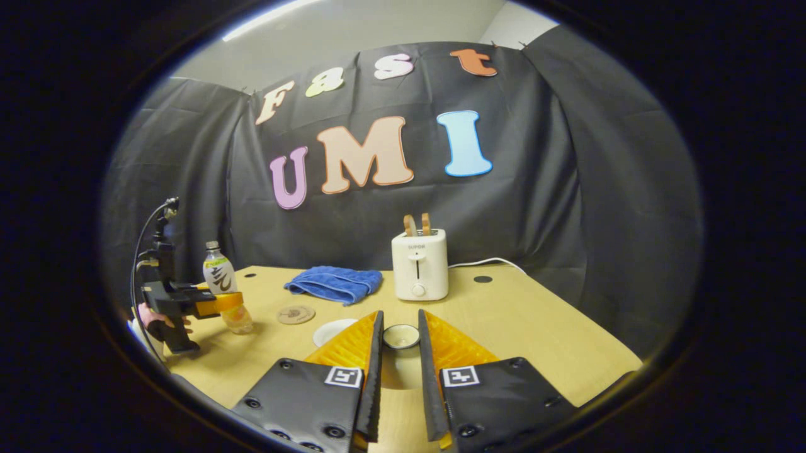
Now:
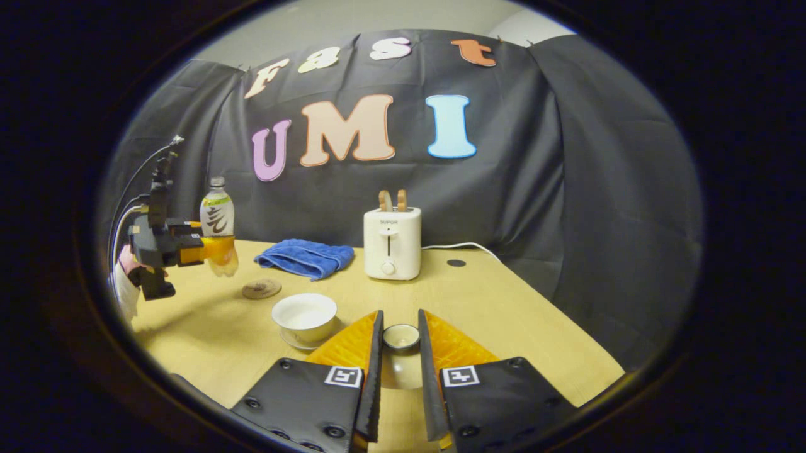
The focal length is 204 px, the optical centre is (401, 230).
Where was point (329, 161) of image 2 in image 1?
[350, 187]
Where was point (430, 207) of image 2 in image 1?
[453, 227]
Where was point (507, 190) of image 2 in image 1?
[526, 203]
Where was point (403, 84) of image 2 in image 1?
[412, 103]
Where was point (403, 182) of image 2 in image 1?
[425, 204]
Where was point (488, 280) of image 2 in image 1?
[515, 294]
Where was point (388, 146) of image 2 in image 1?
[407, 169]
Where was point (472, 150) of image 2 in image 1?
[488, 165]
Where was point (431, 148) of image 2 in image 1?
[448, 168]
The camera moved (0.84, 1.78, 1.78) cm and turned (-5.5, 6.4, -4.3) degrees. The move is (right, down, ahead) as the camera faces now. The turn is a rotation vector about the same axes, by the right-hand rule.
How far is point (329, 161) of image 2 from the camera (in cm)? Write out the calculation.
In image 1: (350, 187)
Lens distortion: too large to triangulate
Depth by eye ≈ 73.5 cm
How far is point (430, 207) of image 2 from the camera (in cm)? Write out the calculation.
In image 1: (453, 227)
Lens distortion: small
Without the rotation = (453, 227) rotated by (5.5, -6.4, 4.3) degrees = (430, 211)
Shift in y = 211 - 207 = 4 px, too small to triangulate
Depth by eye ≈ 70.3 cm
